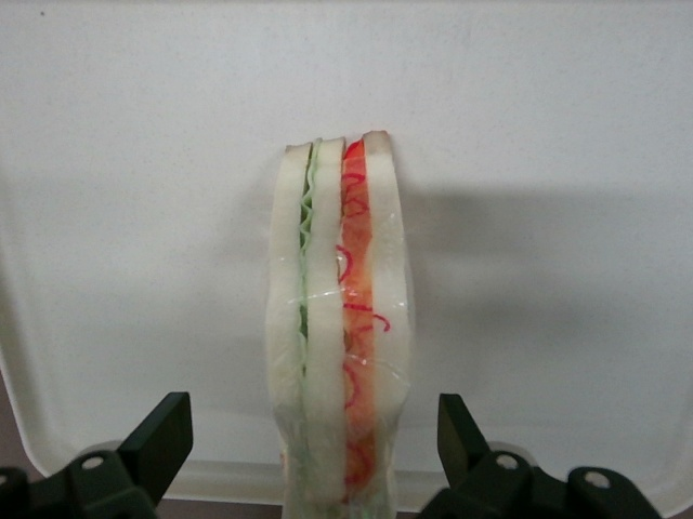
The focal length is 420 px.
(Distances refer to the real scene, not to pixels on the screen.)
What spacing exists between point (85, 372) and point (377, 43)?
9.00 inches

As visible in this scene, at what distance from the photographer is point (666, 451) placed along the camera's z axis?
0.228m

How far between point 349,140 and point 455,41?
58 millimetres

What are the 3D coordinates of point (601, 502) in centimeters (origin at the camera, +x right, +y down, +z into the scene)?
(5.3, 5.0, 8.9)

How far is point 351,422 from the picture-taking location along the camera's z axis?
129 millimetres

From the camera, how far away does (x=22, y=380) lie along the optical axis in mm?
230

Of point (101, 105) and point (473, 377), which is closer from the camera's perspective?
point (101, 105)

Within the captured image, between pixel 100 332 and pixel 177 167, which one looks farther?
pixel 100 332

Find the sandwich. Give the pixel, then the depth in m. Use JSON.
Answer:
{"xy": [341, 324], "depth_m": 0.138}

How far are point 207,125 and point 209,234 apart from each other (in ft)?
0.165

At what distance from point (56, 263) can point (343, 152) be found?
0.158 meters

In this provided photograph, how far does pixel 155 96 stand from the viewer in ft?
0.605

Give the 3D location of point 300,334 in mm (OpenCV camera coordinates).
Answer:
(-16, 23, 137)

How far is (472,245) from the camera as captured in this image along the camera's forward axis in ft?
0.646

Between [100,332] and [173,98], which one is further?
[100,332]

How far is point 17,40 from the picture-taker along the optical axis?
0.592 ft

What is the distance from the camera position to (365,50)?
0.174 m

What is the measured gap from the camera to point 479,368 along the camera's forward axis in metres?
0.217
